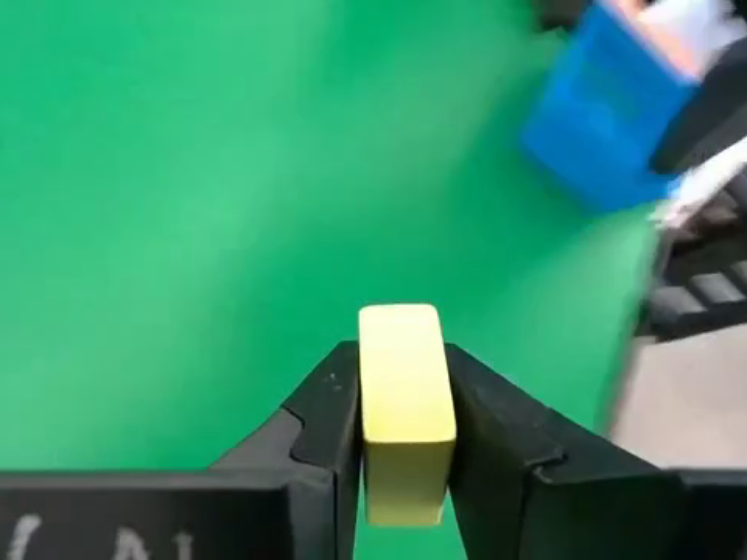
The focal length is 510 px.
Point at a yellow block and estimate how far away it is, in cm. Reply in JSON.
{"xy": [402, 408], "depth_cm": 8.2}
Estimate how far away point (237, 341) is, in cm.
23.5
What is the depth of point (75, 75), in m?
0.24
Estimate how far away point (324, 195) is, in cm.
28.9
